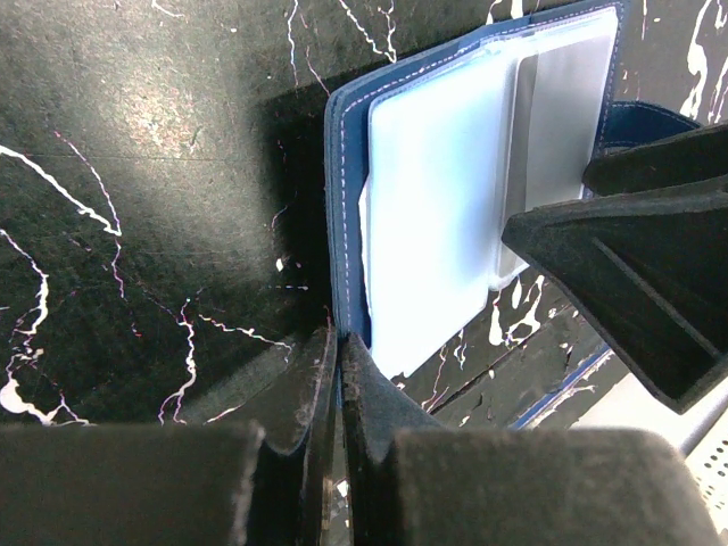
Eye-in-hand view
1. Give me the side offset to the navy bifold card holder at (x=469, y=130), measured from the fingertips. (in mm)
right: 39mm
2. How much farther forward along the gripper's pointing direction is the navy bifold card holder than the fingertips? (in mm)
44mm
